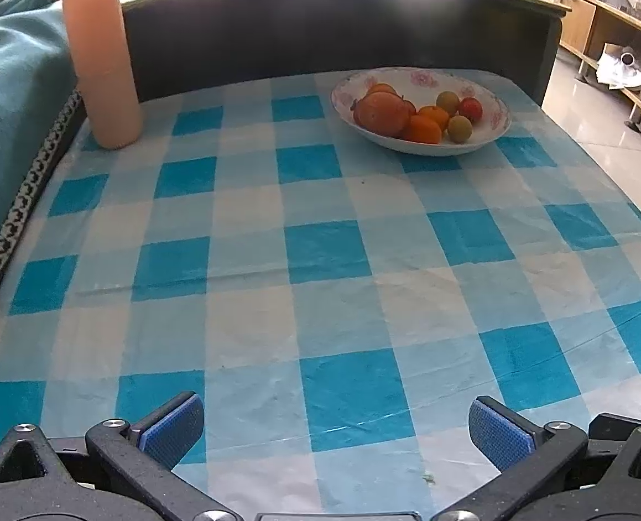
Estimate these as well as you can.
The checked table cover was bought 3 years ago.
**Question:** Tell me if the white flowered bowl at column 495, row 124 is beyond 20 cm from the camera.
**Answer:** Yes

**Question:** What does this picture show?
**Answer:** An open gripper faces a table with a blue and white checked cover, with a flowered dish of fruit and a tall peach cylinder on it.

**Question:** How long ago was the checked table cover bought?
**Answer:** 3 years ago

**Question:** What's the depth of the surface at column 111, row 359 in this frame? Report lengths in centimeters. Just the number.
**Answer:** 23.4

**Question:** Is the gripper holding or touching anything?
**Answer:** No, the gripper is open and empty.

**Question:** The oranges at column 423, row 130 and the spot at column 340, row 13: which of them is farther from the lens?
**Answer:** spot at column 340, row 13

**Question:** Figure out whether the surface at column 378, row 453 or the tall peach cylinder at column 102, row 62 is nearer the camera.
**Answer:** surface at column 378, row 453

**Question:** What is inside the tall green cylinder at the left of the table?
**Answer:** The cylinder is peach, not green, and its inside can't be seen.

